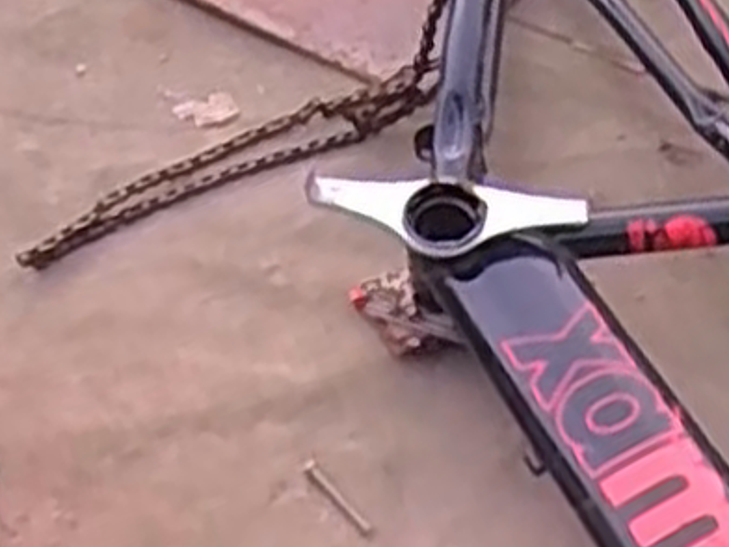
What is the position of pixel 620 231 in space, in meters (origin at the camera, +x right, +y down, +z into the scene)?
(0.142, -0.023, 0.780)

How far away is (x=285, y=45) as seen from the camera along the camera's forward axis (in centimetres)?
96.9

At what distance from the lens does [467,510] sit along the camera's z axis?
768 mm

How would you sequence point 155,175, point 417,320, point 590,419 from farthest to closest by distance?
1. point 155,175
2. point 417,320
3. point 590,419

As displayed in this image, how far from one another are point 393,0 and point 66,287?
0.312 meters

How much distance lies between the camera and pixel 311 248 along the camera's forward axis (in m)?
0.876

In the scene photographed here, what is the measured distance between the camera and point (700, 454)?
2.305 feet

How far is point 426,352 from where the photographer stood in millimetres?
818

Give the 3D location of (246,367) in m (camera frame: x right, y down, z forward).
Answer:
(-0.069, 0.054, 0.827)

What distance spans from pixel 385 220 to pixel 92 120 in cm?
26.6

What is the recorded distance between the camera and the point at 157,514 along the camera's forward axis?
0.776 metres

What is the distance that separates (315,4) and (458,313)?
1.056ft

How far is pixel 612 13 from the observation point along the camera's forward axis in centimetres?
93.7

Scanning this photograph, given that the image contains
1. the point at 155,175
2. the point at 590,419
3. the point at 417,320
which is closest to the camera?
the point at 590,419

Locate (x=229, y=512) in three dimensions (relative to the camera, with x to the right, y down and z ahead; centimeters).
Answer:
(-7.3, 12.9, 77.4)

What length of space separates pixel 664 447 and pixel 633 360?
0.050 metres

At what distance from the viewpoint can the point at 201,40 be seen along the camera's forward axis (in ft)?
3.205

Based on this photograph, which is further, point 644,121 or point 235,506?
point 644,121

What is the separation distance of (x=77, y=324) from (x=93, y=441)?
82 millimetres

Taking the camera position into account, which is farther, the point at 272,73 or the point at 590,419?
the point at 272,73

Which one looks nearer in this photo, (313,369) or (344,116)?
(313,369)

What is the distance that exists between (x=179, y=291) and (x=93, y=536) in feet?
0.526

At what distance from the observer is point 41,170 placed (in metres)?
0.920
